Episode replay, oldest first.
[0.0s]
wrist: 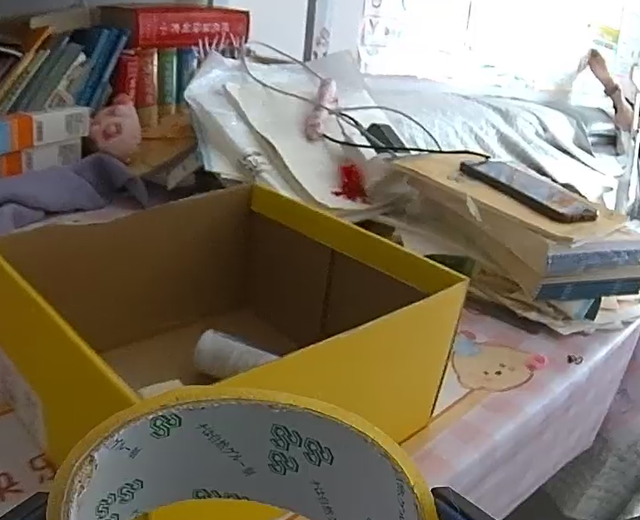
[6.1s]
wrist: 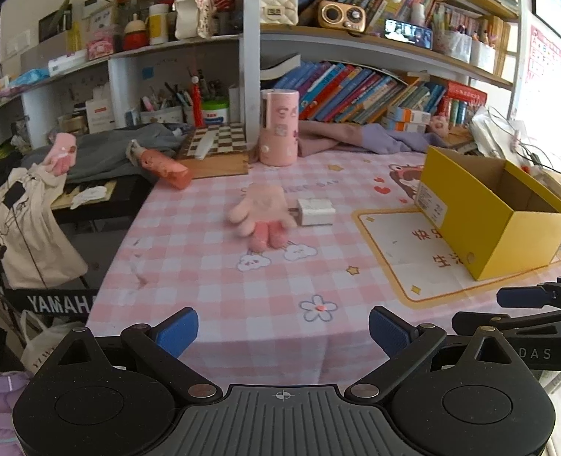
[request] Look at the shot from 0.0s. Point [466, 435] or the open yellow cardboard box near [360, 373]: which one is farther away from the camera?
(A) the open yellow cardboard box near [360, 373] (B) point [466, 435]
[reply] (B) point [466, 435]
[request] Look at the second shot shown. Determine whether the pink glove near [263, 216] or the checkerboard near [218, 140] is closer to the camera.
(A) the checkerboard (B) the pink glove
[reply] (B) the pink glove
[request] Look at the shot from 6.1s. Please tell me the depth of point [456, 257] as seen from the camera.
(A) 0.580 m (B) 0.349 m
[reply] (B) 0.349 m
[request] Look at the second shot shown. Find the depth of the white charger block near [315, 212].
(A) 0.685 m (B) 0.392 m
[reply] (B) 0.392 m
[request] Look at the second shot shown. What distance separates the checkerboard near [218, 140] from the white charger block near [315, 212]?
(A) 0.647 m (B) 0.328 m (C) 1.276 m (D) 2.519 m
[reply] (B) 0.328 m
